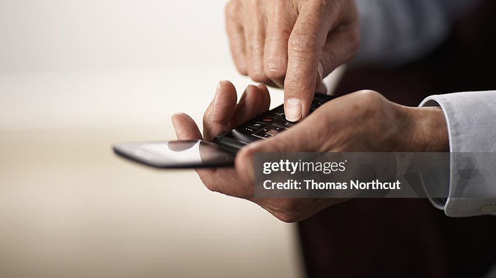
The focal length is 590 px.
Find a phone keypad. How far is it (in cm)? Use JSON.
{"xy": [272, 122], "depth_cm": 44.3}
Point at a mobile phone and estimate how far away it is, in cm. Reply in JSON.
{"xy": [215, 147], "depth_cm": 40.5}
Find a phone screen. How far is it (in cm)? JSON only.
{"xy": [176, 154], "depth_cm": 36.8}
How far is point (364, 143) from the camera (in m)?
0.39
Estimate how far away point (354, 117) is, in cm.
38.1
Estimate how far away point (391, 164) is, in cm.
40.3
